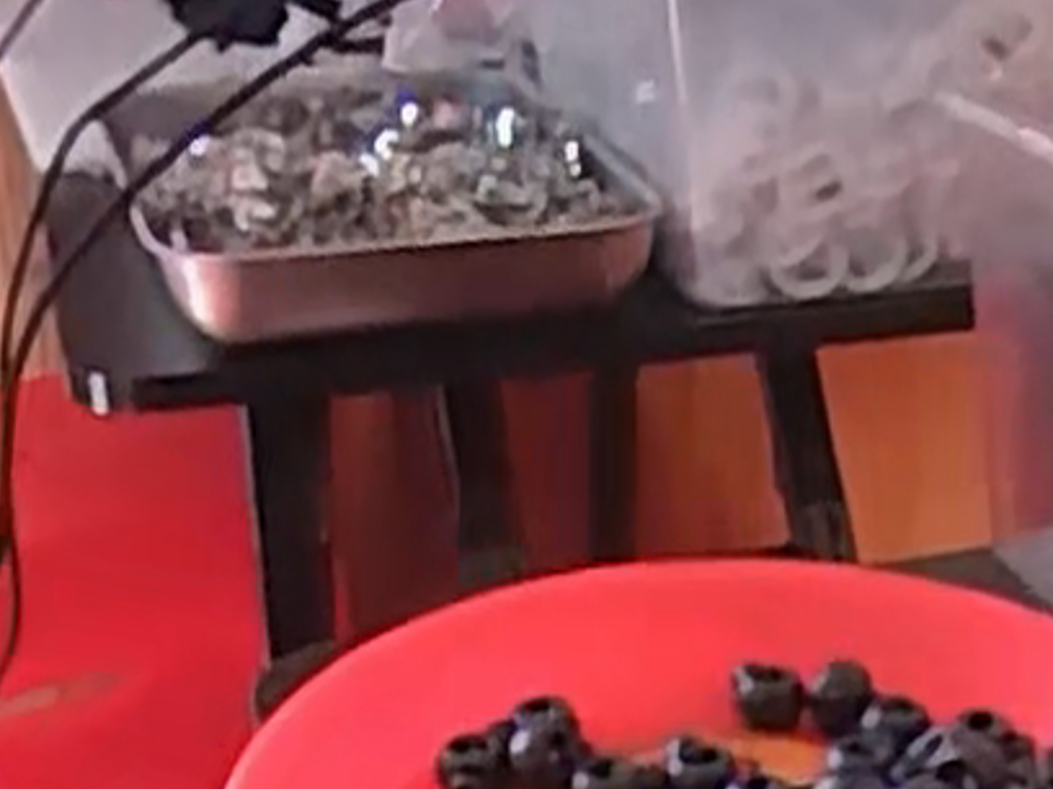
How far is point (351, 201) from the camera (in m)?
0.82
